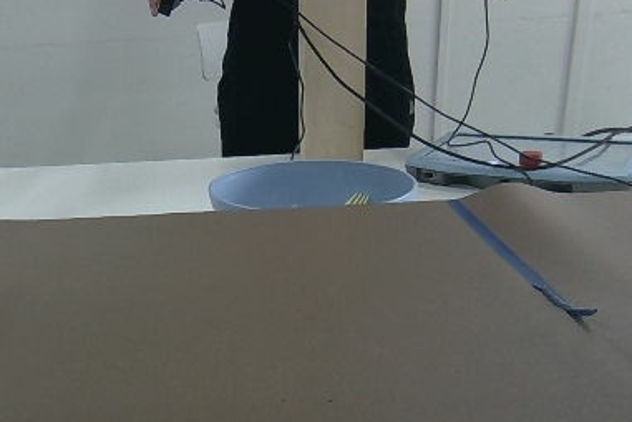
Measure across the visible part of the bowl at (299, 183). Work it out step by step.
True span ≈ 19.6 cm
Opposite edges: (209, 188), (411, 177)
Apparent span = sqrt((411 - 209)^2 + (188 - 177)^2) = 202 px
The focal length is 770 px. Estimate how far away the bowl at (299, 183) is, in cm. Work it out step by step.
Distance from the camera = focal length * true span / apparent span = 770 * 19.6 / 202 = 74.7 cm
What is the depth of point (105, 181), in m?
1.194
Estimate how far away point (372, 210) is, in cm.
62.9
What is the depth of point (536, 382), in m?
0.361
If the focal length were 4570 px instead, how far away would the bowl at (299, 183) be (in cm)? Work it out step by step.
Distance from the camera = focal length * true span / apparent span = 4570 * 19.6 / 202 = 443.4 cm
